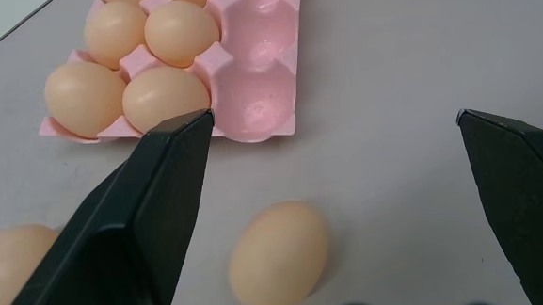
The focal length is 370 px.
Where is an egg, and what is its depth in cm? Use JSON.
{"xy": [280, 251], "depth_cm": 14.3}
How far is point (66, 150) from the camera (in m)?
0.215
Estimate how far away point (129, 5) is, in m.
0.216
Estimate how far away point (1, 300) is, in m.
0.149
